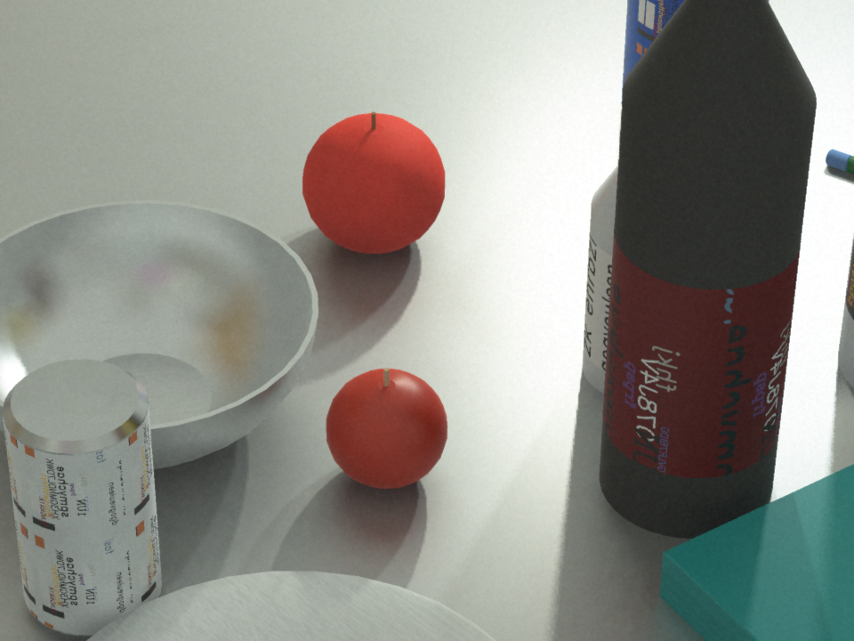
So how far away from us is the bowl @ (162, 313) in this picture? Tell me briefly.
Answer:
1.45m or so.
How far away from the viewer does the can @ (83, 494) sit? Answer in a sentence.
Answer:
The depth is 1.21m.
Give me the depth of the point at (839, 638). Answer in a sentence.
Answer:
The depth is 1.23m.
Compute the norm of the vector from the point at (418, 154) to the bowl @ (162, 313). Tell me briefly.
Answer:
Straight line: 0.17m.
what depth is the point at (578, 247) at
Tell me briefly.
Answer:
1.52m from the camera.
How much distance separates the camera from the point at (487, 435)? Answer in a sentence.
Answer:
I'd estimate 1.39m.
Please tell me the depth of the point at (229, 193) as seen from the camera. Answer in a sentence.
Answer:
I'd say 1.56m.
